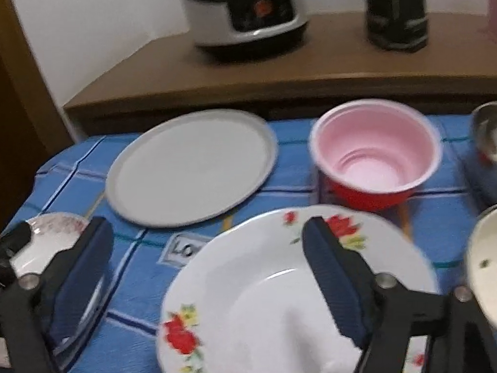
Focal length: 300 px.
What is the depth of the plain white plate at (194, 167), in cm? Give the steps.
Actual size ≈ 20.2 cm
Opposite edges: (111, 205), (272, 131)
Size in the image = √((272 - 111)² + (205 - 131)²) = 177 px
Depth = focal length · actual size / size in the image = 300 · 20.2 / 177 = 34.2 cm
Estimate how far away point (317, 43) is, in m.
0.465
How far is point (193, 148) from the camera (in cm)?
37.0
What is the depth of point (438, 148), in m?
0.194
